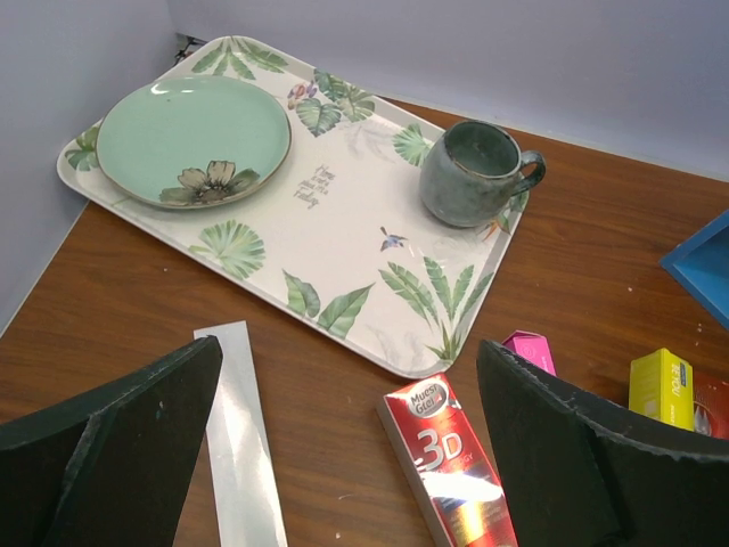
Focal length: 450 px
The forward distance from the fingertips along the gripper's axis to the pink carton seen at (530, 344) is 13.8 cm.
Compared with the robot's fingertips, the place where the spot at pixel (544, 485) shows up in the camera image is lower.
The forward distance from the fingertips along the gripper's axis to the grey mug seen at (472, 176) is 26.4 cm.
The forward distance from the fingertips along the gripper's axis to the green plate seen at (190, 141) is 35.1 cm.
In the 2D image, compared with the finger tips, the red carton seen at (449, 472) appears lower.
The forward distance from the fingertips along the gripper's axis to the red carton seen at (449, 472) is 3.1 cm.
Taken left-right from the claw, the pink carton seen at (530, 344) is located 15.1 cm to the right.
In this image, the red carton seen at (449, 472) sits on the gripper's right.
